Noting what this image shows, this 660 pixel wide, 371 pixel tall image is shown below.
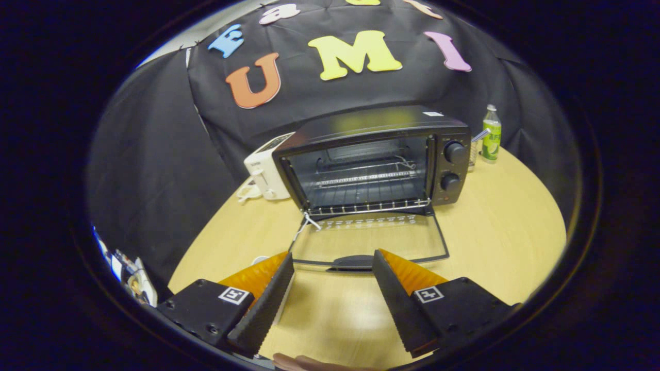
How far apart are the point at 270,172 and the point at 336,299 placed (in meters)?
0.357

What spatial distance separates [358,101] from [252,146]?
1.859 feet

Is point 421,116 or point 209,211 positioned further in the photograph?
point 209,211

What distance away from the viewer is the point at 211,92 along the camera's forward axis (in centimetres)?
58.6

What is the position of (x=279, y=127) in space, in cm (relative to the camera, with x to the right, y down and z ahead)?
(-24.7, -33.5, 68.7)

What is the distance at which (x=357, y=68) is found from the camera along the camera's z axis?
497 millimetres

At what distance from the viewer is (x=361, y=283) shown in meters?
0.215

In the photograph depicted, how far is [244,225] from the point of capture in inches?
15.86

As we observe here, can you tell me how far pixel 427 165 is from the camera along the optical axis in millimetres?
238

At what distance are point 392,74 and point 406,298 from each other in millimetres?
758

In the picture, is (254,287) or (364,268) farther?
(364,268)

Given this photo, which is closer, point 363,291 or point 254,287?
point 254,287

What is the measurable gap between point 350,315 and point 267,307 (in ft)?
0.546

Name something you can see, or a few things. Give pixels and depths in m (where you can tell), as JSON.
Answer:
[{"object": "lowered glass door", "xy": [368, 237]}, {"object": "toaster oven", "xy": [374, 159], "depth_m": 0.445}, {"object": "white toaster", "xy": [266, 168], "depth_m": 0.402}, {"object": "green bottle", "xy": [491, 135]}, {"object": "table", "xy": [505, 216]}]

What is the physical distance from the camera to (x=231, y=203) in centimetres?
53.1

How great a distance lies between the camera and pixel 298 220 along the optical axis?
376mm

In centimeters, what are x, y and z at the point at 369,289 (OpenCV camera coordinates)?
(5.1, 16.2, 20.4)

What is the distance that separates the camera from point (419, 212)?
299 mm
